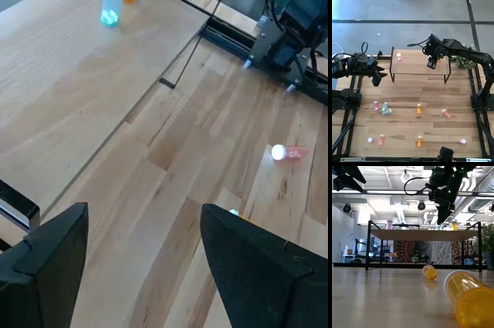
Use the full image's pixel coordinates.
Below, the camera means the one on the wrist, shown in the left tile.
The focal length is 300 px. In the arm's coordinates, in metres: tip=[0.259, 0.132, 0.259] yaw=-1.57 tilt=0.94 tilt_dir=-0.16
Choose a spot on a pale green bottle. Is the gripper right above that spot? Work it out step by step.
Pale green bottle: at (111, 14)
Where the gripper would land: (82, 312)
Offset right in the image ≈ -0.003 m
Offset up in the image ≈ 0.307 m
Image right, in the arm's axes = (cos(yaw), sin(yaw)) = (cos(-1.57), sin(-1.57)) = (0.001, -1.000)
Image up, in the arm's axes = (-sin(yaw), cos(yaw)) = (1.000, 0.001)
Move = offset right × image right + offset up × image up = -0.003 × (0.001, -1.000) + 0.307 × (1.000, 0.001) = (0.307, 0.003) m
Goal = tip + move = (0.259, 0.132) + (0.307, 0.003) = (0.566, 0.135) m
Length of the move = √(0.307² + 0.003²) = 0.307 m
Lined up (within 0.02 m)? 0.307 ≥ 0.02, so no
